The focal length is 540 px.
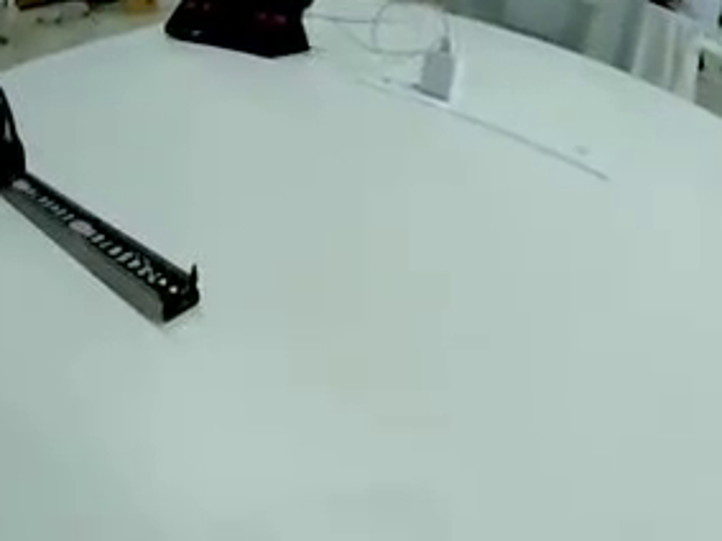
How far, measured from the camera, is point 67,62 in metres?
0.605

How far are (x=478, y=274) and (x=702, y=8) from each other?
431.0 cm

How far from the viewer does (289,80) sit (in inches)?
22.47

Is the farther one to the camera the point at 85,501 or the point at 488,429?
the point at 488,429

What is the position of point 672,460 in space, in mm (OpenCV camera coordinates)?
(162, 92, 231)

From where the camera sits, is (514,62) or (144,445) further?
(514,62)

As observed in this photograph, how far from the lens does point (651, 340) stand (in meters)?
0.302

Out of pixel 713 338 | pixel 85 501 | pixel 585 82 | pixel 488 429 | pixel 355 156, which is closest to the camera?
pixel 85 501

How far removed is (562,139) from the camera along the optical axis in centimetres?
53.6

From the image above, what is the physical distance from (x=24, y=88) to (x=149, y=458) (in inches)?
21.37

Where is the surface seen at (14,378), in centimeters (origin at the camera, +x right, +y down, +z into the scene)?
(-16.6, 5.1, 21.8)

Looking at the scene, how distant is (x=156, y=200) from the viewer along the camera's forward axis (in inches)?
13.85

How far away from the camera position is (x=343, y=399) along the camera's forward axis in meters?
0.240

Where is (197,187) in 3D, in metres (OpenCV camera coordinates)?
(-0.115, -0.060, 0.369)

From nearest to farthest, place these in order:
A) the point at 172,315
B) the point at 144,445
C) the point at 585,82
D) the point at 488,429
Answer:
the point at 144,445
the point at 488,429
the point at 172,315
the point at 585,82

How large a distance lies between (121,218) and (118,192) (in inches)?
1.38

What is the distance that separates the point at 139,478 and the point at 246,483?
0.044m

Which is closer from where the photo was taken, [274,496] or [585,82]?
[274,496]

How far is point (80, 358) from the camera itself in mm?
235

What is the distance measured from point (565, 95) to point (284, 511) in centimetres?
65.9

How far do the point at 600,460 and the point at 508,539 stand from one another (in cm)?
6.7

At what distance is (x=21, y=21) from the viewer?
11.201 feet

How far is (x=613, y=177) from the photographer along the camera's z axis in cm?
48.3
